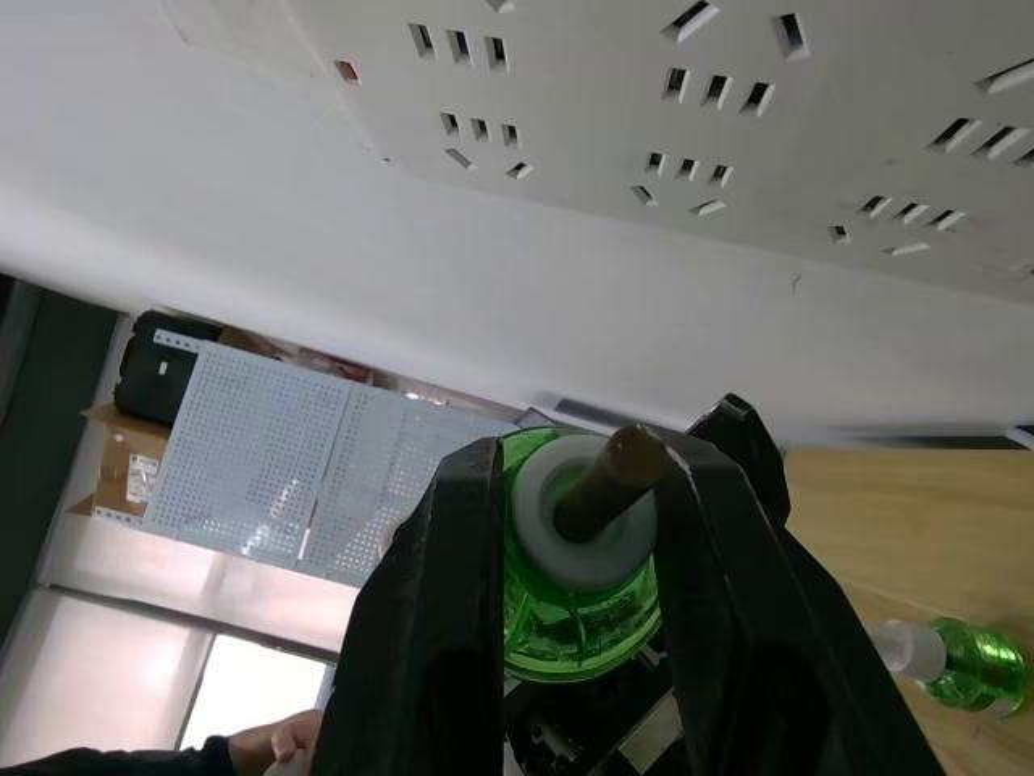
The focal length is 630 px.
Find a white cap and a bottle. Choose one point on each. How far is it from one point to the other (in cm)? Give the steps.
White cap: at (910, 647), depth ≈ 33.2 cm
Bottle: at (966, 666), depth ≈ 32.7 cm
Offset in the image plane ≈ 2.8 cm
Depth offset = 33.2 - 32.7 = 0.5 cm
Total distance = √(offset in the image plane² + depth offset²) = √(2.8² + 0.5²) = 2.8 cm
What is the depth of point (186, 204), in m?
0.329
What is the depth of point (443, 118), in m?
0.120
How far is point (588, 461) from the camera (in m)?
0.088
